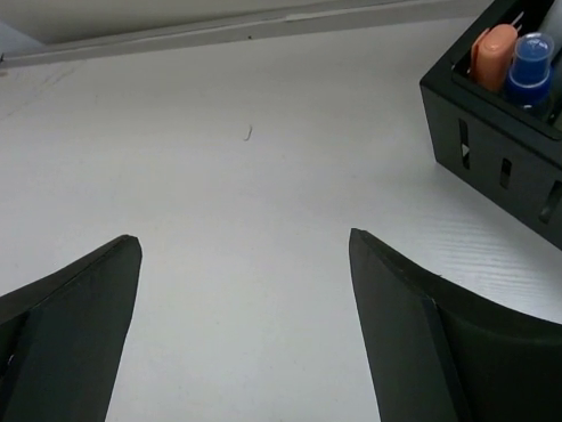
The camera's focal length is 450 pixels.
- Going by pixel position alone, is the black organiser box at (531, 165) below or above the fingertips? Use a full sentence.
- In the image, the black organiser box at (531, 165) is above the fingertips.
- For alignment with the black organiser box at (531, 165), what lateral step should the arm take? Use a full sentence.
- The lateral offset of the black organiser box at (531, 165) from the gripper fingertips is 6.0 inches right.
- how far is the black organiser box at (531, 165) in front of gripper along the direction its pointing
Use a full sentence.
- The fingertips would come level with the black organiser box at (531, 165) after a forward move of 3.2 inches.
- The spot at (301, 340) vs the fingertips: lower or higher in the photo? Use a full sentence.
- In the photo, the spot at (301, 340) appears lower than the fingertips.
